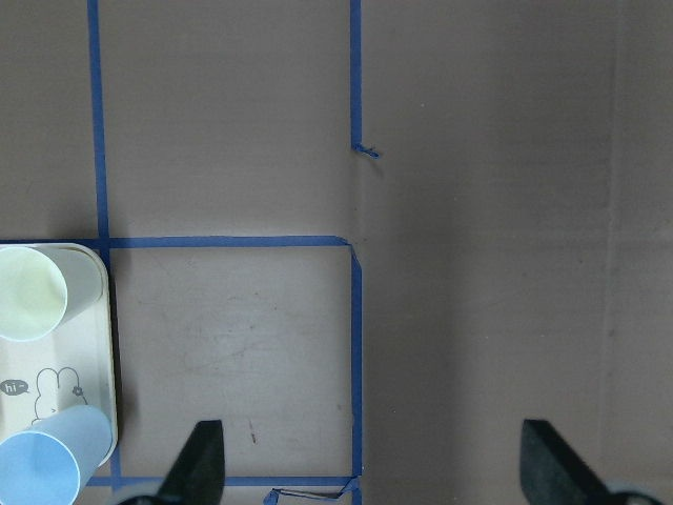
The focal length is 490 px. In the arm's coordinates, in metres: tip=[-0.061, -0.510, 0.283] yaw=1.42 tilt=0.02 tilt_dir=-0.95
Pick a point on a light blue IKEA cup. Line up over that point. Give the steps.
Light blue IKEA cup: pixel (49, 460)
Spot straight below the gripper: (356, 280)
Gap right in the picture ≈ -0.262 m
Gap up in the picture ≈ -0.141 m
Picture right, in the arm's axes = (cos(yaw), sin(yaw)) = (cos(1.42), sin(1.42)) = (0.150, 0.989)
Picture up, in the arm's axes = (-sin(yaw), cos(yaw)) = (-0.989, 0.150)
Move = gap right · picture right + gap up · picture up = -0.262 · (0.150, 0.989) + (-0.141) · (-0.989, 0.150) = (0.100, -0.280) m
Target = tip + move = (-0.061, -0.510) + (0.100, -0.280) = (0.039, -0.790) m
Length of the move = √(0.100² + (-0.280)²) = 0.297 m
Lined up already (within 0.02 m)? 0.297 ≥ 0.02, so no
